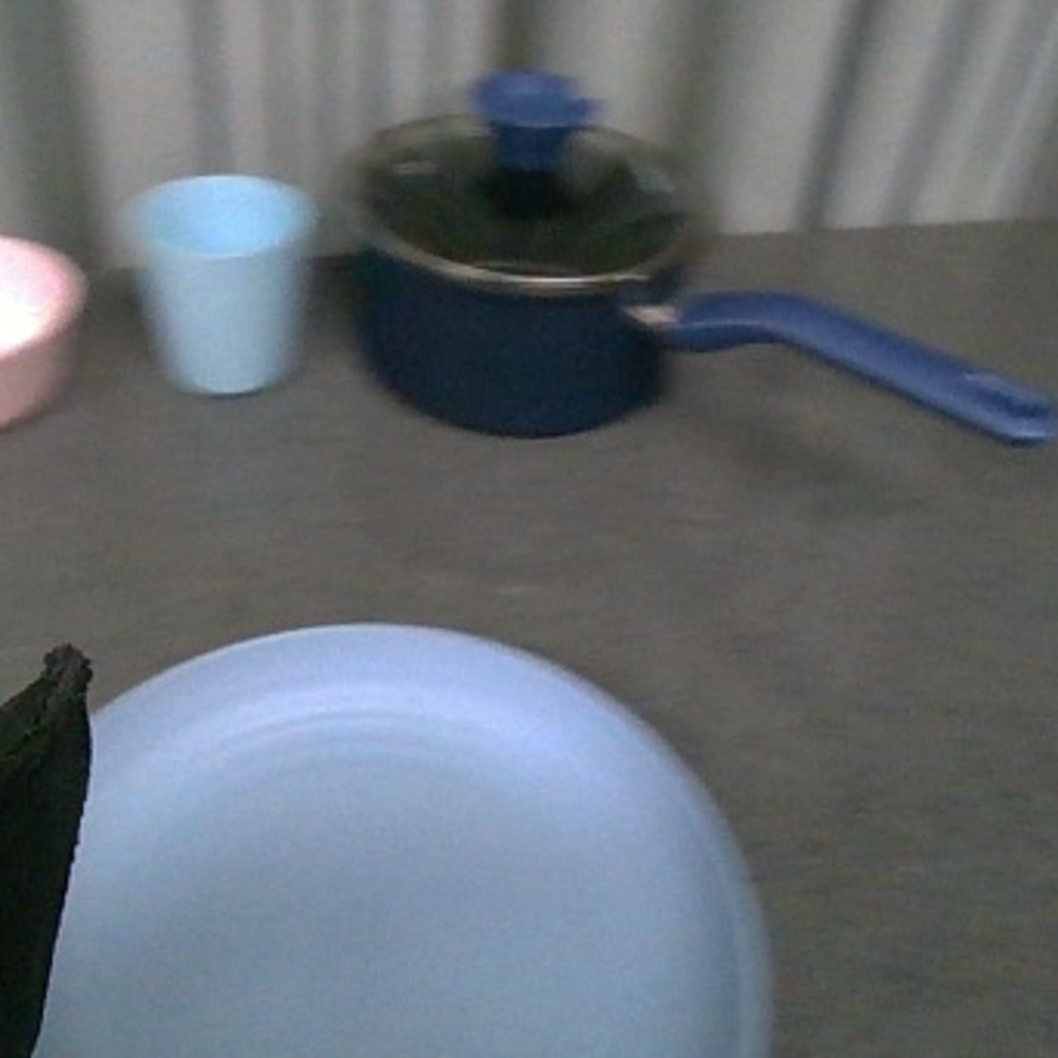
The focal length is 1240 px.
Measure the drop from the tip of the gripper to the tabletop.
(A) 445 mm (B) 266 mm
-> (B)
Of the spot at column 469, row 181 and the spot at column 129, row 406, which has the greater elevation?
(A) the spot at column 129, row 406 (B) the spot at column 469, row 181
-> (B)
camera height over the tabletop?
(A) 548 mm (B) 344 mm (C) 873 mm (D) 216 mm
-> (B)
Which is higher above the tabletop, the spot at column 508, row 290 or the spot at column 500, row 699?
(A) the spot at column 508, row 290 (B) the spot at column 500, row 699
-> (A)
